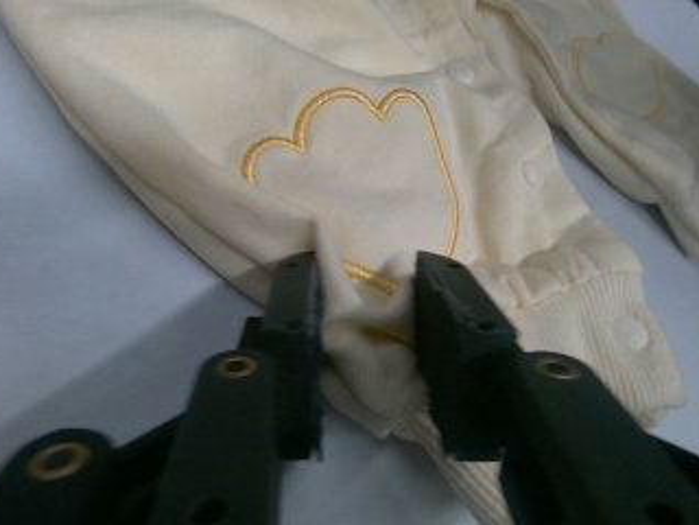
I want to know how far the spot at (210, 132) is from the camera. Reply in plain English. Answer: That's 9.6 cm.
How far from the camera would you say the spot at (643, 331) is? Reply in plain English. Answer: It's about 11.4 cm away.
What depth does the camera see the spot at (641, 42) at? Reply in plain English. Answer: It's about 26.1 cm away.
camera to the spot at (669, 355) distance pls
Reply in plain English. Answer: Somewhere near 11.1 cm.
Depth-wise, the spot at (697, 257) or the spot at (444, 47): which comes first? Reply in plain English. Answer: The spot at (444, 47) is closer.
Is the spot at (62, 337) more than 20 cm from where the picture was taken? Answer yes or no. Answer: No.
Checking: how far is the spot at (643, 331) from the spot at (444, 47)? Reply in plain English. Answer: About 11.3 cm apart.
